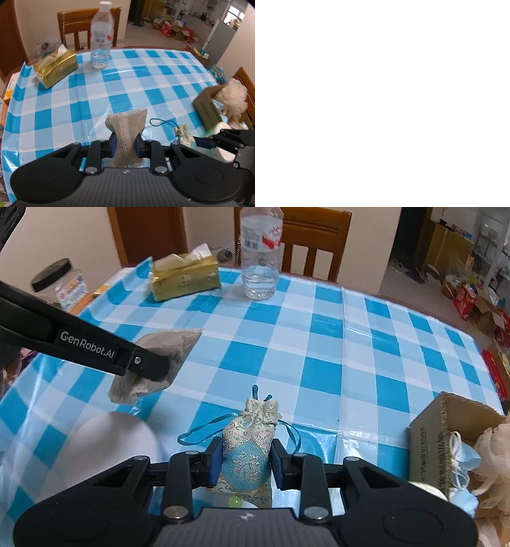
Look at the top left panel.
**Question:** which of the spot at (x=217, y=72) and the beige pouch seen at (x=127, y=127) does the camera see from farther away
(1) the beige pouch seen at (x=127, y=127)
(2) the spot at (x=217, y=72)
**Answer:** (2)

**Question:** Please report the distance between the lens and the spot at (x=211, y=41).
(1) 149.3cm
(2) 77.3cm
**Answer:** (1)

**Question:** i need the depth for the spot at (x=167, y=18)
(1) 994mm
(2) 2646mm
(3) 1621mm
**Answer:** (2)

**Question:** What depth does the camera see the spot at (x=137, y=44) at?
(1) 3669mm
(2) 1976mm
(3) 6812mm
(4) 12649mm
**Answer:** (2)

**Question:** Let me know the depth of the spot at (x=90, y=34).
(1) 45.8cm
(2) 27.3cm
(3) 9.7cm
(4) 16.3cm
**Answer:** (2)

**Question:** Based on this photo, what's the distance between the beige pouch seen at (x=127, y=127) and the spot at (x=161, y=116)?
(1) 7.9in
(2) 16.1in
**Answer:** (1)

